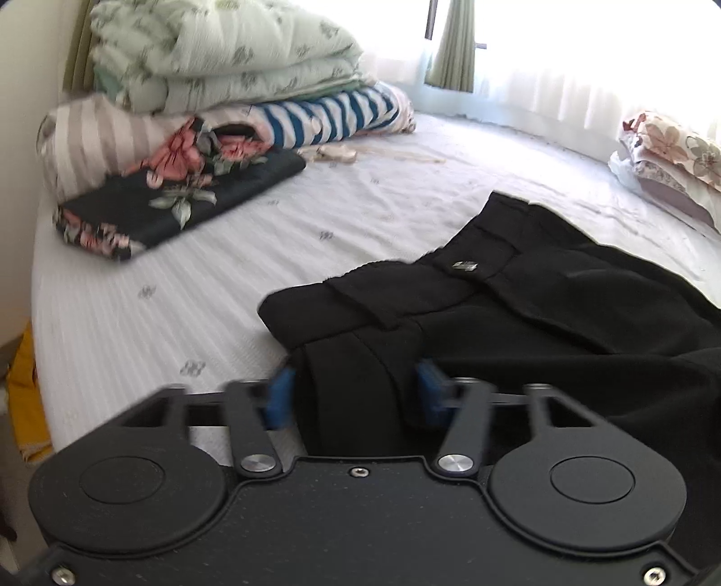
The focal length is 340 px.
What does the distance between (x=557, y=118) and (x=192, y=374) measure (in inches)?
66.45

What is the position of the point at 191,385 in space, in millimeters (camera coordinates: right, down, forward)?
(-84, 51, 147)

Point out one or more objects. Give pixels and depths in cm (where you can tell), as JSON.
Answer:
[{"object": "floral pillow", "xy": [672, 158]}, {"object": "white bedsheet", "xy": [158, 307], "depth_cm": 18.9}]

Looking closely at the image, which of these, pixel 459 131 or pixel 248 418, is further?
pixel 459 131

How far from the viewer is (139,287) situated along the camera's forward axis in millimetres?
203

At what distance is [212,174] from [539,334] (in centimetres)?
38.2

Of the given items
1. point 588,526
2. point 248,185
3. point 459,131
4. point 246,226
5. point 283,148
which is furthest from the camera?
point 459,131

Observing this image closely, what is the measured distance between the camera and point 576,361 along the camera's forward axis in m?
0.143

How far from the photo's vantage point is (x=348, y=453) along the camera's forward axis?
0.118 m

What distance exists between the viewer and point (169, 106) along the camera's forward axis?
0.370 m

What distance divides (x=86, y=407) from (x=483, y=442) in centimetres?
17.9

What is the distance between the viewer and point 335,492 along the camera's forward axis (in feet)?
0.170

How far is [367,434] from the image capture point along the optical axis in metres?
0.123

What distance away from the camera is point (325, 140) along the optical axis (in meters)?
0.609

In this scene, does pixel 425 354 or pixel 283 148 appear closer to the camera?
pixel 425 354

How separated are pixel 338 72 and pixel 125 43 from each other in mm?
421

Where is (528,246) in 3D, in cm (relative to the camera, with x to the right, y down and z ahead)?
(15.1, -3.3, 27.5)

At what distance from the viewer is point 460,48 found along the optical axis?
1.260 metres
